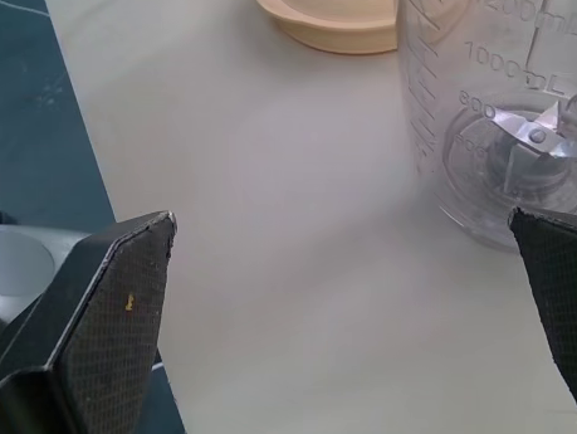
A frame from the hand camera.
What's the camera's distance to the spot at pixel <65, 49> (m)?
0.332
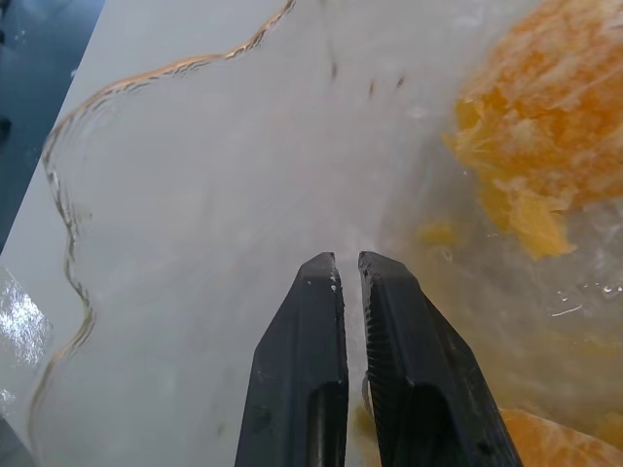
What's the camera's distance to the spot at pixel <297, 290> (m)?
0.079
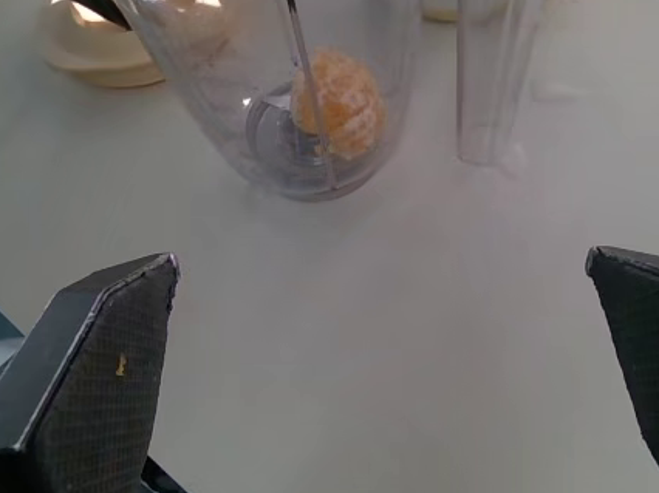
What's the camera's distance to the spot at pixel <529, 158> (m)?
0.318
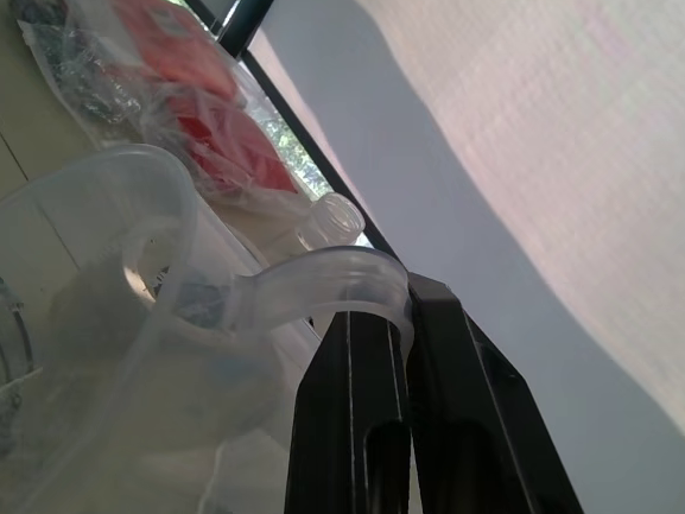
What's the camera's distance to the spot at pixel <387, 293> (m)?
0.076
